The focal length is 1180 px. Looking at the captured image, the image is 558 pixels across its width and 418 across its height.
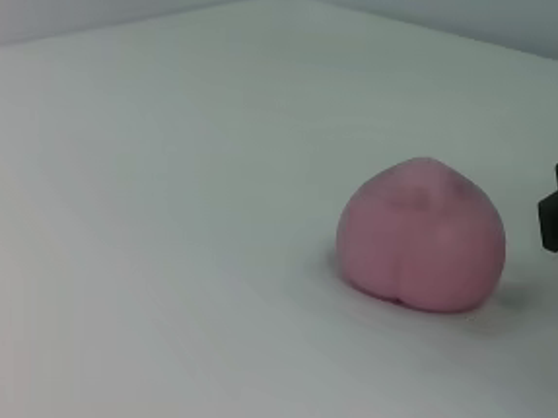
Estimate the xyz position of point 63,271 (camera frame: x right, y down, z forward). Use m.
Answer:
(-0.074, 0.021, 0.415)

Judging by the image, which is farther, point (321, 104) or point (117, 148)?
point (321, 104)

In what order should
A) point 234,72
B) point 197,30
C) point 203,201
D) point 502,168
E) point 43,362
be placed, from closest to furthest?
point 43,362
point 203,201
point 502,168
point 234,72
point 197,30

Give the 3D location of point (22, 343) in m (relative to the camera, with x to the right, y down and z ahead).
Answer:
(-0.077, 0.040, 0.367)

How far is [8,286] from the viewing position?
400 mm

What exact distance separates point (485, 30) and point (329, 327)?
453 mm

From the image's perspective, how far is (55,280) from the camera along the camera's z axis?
40.8 centimetres

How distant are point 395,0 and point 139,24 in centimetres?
19.6

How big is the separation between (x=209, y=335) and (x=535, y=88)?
1.293 feet

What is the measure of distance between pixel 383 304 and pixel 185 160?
145mm

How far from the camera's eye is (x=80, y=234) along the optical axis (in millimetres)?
443

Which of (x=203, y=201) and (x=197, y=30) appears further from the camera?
(x=197, y=30)

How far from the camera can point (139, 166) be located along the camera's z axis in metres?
0.52

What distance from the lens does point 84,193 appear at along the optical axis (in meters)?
0.48

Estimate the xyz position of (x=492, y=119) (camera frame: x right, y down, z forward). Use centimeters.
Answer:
(11.8, -4.9, 64.4)

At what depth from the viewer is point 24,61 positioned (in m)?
0.63

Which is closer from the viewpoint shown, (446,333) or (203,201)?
(446,333)

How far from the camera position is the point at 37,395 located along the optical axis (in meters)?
0.34

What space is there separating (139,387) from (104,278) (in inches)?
2.74

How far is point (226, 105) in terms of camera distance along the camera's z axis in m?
0.61

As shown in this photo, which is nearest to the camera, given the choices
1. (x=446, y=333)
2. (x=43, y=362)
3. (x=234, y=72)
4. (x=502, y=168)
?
(x=43, y=362)

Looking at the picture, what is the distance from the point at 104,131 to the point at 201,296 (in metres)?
0.16

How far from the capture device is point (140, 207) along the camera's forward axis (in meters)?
0.47
